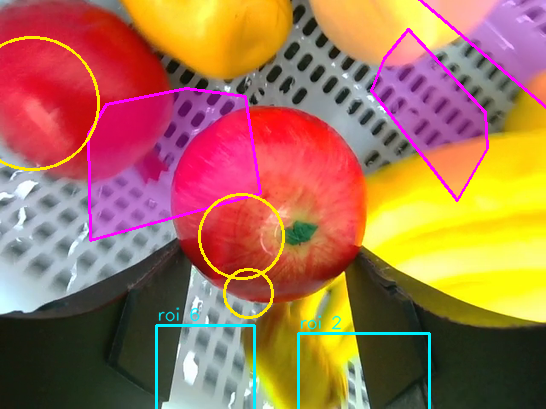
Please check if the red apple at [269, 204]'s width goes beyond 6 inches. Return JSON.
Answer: {"result": false}
